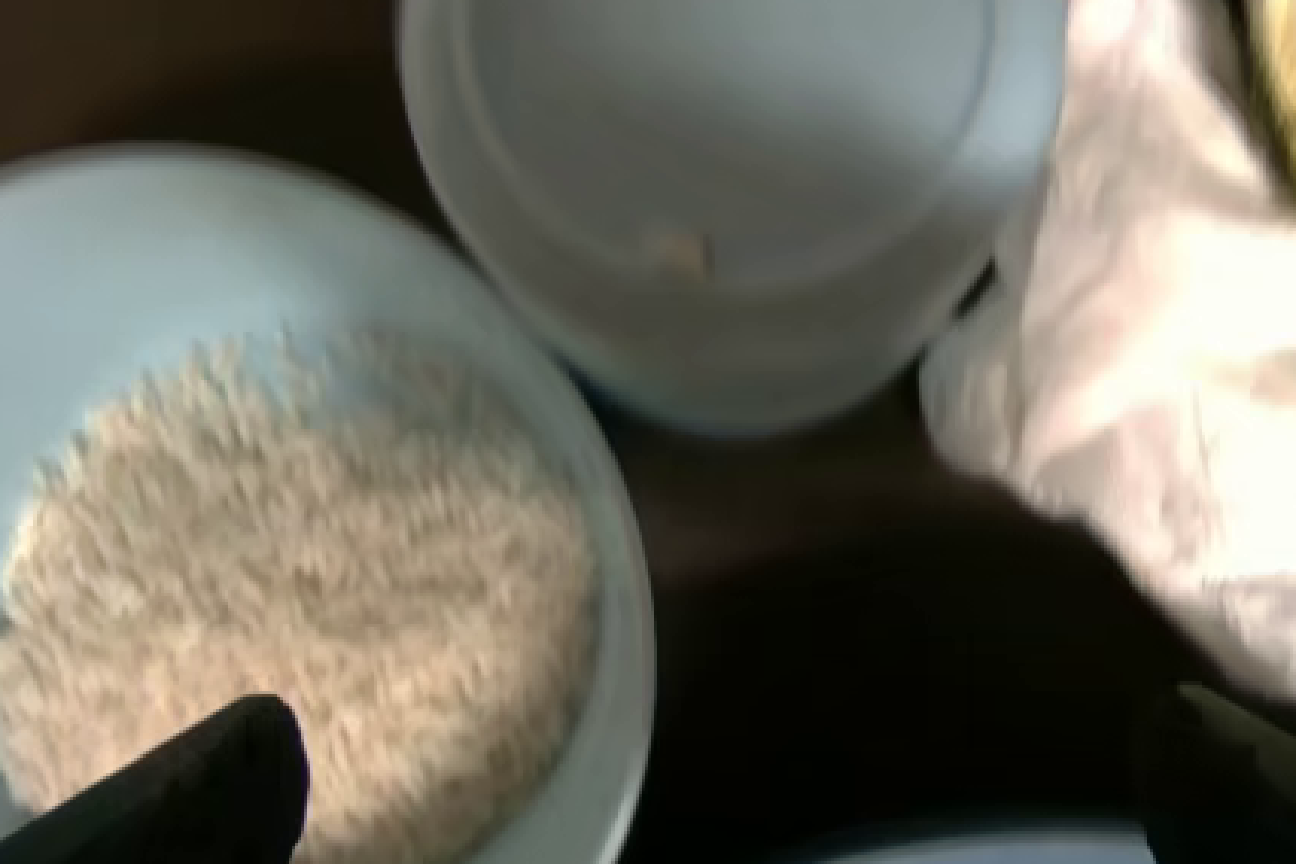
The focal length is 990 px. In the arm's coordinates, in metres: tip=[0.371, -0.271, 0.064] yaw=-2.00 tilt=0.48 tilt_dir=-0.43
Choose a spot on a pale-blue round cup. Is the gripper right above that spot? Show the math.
Pale-blue round cup: pixel (731, 104)
Going straight down, the gripper lands at: (715, 608)
Gap right in the picture: about 0.002 m
Gap up in the picture: about 0.056 m
Picture right, in the arm's axes = (cos(yaw), sin(yaw)) = (cos(-2.00), sin(-2.00)) = (-0.416, -0.909)
Picture up, in the arm's axes = (-sin(yaw), cos(yaw)) = (0.909, -0.416)
Move = gap right * picture right + gap up * picture up = 0.002 * (-0.416, -0.909) + 0.056 * (0.909, -0.416) = (0.050, -0.025) m
Goal = tip + move = (0.371, -0.271) + (0.050, -0.025) = (0.421, -0.296) m
Distance to move = sqrt(0.050^2 + (-0.025)^2) = 0.056 m
Lined up (within 0.02 m)? 0.056 >= 0.02, so no
